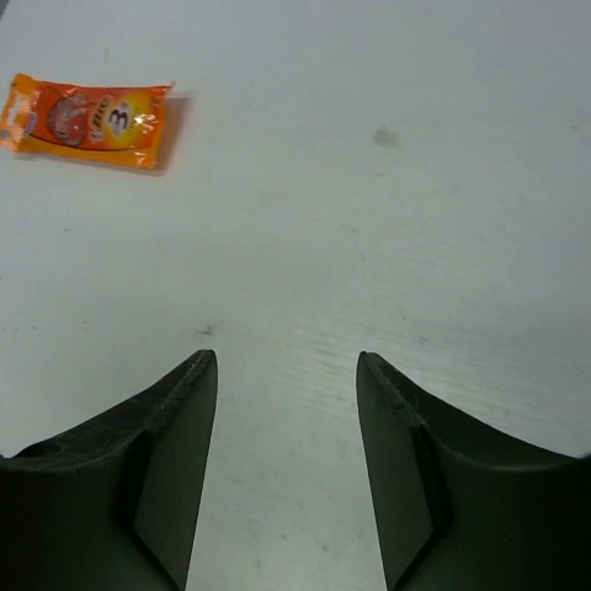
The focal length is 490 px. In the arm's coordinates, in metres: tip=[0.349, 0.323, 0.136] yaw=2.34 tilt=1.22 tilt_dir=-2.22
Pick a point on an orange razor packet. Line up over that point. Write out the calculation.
Orange razor packet: at (112, 126)
Spot straight below the gripper: (376, 398)
Offset right in the image ≈ -0.192 m
Offset up in the image ≈ 0.218 m
Image right, in the arm's axes = (cos(yaw), sin(yaw)) = (cos(2.34), sin(2.34)) = (-0.696, 0.718)
Image up, in the arm's axes = (-sin(yaw), cos(yaw)) = (-0.718, -0.696)
Move = offset right × image right + offset up × image up = -0.192 × (-0.696, 0.718) + 0.218 × (-0.718, -0.696) = (-0.023, -0.290) m
Target = tip + move = (0.349, 0.323) + (-0.023, -0.290) = (0.326, 0.033) m
Length of the move = √((-0.023)² + (-0.290)²) = 0.291 m
Lined up before moving (within 0.02 m)? 0.291 ≥ 0.02, so no
